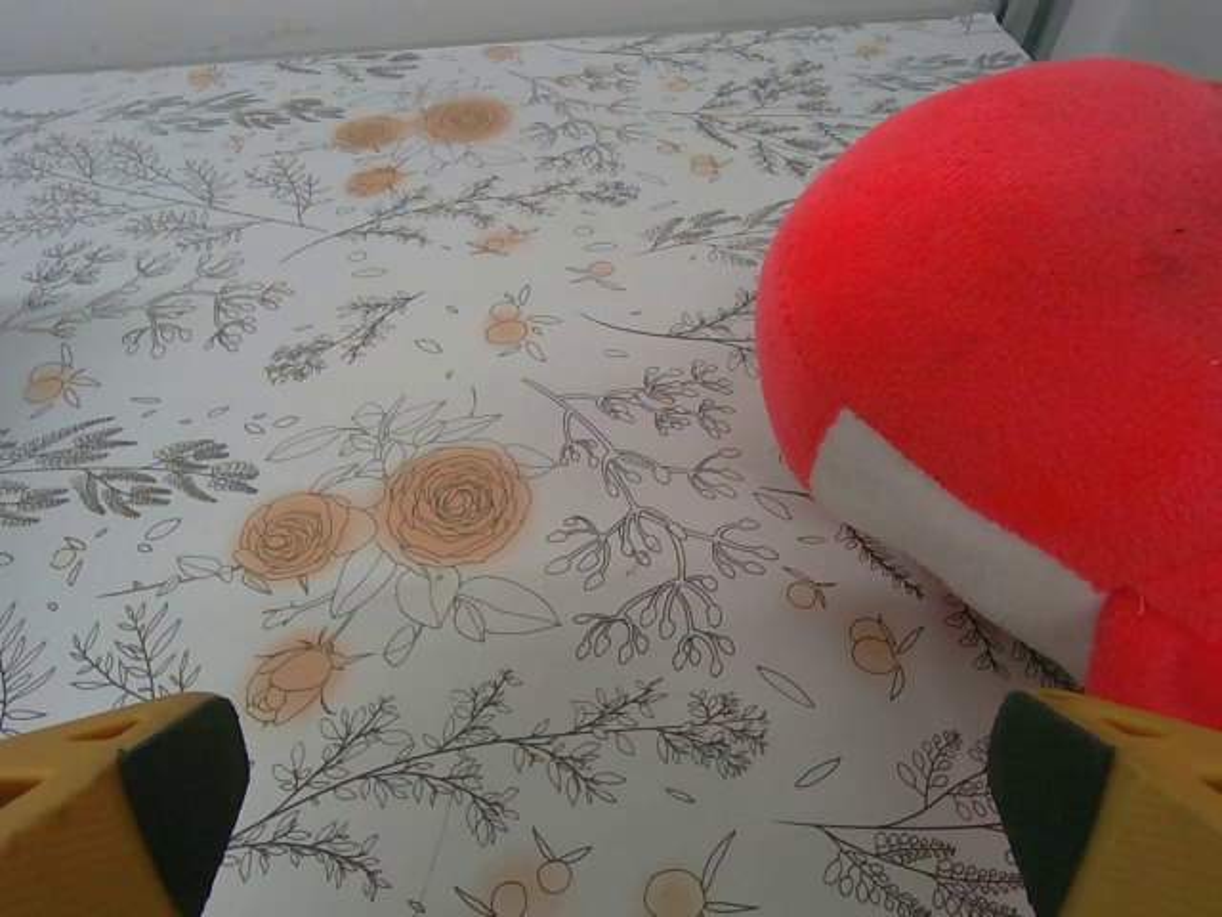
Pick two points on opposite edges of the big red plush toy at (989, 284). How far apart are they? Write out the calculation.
Real size ~ 10.2 cm
Opposite edges: (989, 79), (989, 619)
Size in the image = 619 - 79 = 540 px
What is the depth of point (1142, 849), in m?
0.069
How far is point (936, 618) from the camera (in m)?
0.173
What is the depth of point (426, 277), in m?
0.255
